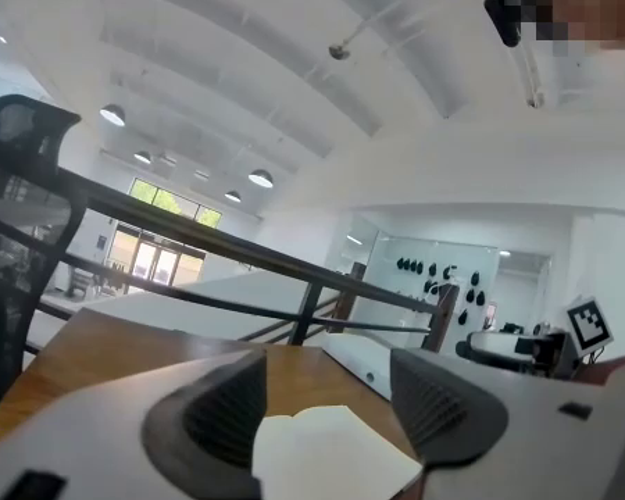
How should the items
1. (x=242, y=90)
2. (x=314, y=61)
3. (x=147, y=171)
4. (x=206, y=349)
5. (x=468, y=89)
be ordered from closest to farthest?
(x=206, y=349)
(x=468, y=89)
(x=314, y=61)
(x=242, y=90)
(x=147, y=171)

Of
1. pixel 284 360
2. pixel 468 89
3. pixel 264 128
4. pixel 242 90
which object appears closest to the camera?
pixel 284 360

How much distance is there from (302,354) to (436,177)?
2.57 metres

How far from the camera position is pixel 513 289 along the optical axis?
14.670 ft

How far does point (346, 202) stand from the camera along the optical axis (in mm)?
3558

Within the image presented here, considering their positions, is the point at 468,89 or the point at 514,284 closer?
the point at 468,89

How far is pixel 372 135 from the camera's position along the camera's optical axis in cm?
345.6

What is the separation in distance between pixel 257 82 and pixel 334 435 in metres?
4.40

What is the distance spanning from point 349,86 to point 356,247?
3.19m

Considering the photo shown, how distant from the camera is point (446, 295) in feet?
5.96

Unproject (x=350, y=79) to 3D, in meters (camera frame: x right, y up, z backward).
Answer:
(0.525, 2.517, -2.551)

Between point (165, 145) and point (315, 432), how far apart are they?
6.72 m

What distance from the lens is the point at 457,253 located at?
11.559 ft

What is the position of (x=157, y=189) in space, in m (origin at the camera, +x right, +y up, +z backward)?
(-4.623, 1.784, -5.393)

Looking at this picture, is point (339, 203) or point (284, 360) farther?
point (339, 203)

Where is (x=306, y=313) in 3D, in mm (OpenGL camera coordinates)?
(-29, -273, -880)

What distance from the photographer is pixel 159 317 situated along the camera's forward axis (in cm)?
168.3

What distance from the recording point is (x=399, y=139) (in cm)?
296.6

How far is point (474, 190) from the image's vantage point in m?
1.83

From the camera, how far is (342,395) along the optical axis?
45.0 cm

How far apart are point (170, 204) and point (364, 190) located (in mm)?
5642

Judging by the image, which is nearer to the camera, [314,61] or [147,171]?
[314,61]

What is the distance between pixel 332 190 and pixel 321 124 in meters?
1.35
